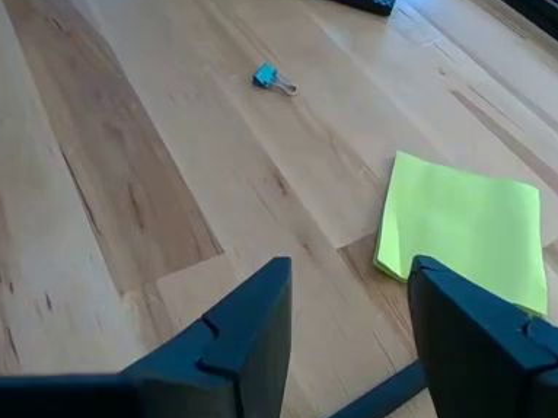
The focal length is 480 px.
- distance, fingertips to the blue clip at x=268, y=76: 0.186 m.
